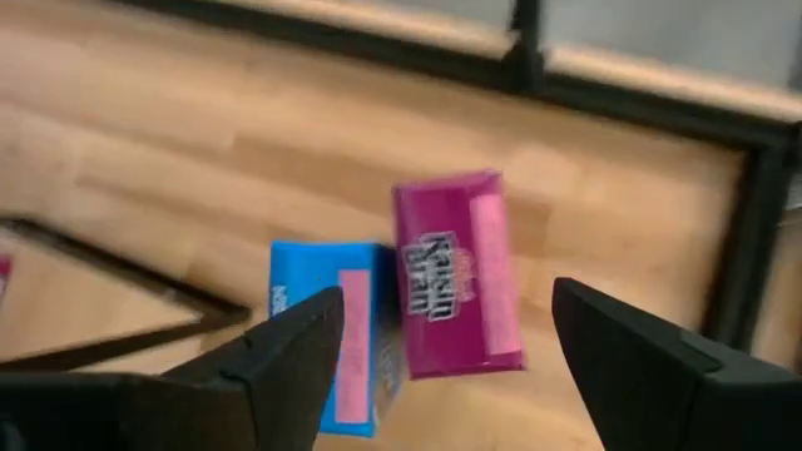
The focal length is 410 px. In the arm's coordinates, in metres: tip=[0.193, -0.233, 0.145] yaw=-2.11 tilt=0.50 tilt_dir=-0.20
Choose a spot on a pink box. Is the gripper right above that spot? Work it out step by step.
Pink box: pixel (456, 272)
Where the gripper would land: (455, 291)
Offset right in the picture: about 0.001 m
Offset up in the picture: about 0.006 m
Picture right, in the arm's axes = (cos(yaw), sin(yaw)) = (cos(-2.11), sin(-2.11)) = (-0.513, -0.858)
Picture up, in the arm's axes = (-sin(yaw), cos(yaw)) = (0.858, -0.513)
Move = offset right * picture right + offset up * picture up = 0.001 * (-0.513, -0.858) + 0.006 * (0.858, -0.513) = (0.005, -0.004) m
Target = tip + move = (0.193, -0.233) + (0.005, -0.004) = (0.198, -0.237) m
Distance to move = sqrt(0.005^2 + (-0.004)^2) = 0.006 m
Lined up (within 0.02 m)? 0.006 < 0.02, so yes
